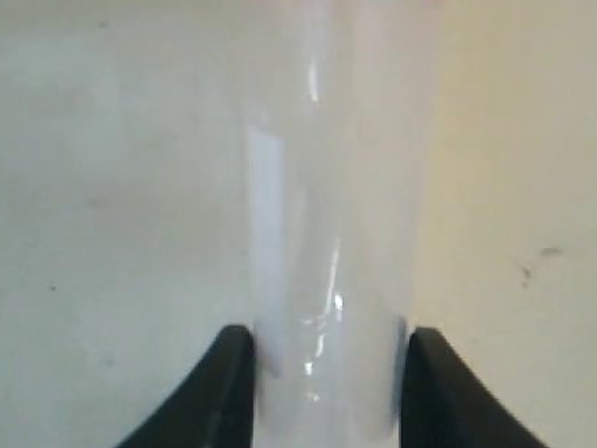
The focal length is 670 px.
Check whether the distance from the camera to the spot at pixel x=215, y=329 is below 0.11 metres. no
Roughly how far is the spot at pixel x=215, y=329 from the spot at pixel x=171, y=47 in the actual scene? Approximately 0.077 metres.
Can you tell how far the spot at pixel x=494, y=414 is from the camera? Depth: 0.089 metres.
